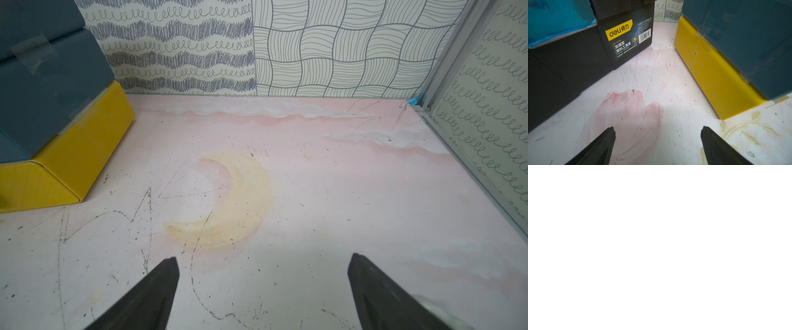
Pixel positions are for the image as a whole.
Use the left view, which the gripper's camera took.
Query: If we only count the gripper's forward direction, how far is the drawer located at <51, 85> from the fingertips? Round it.
Result: 17 cm
Query: How much lateral travel brings the tool tip in line with the drawer located at <51, 85>? Round it.
Result: left 25 cm
Query: how about the drawer located at <51, 85>, up or down from the tool axis in the gripper cam?
Result: up
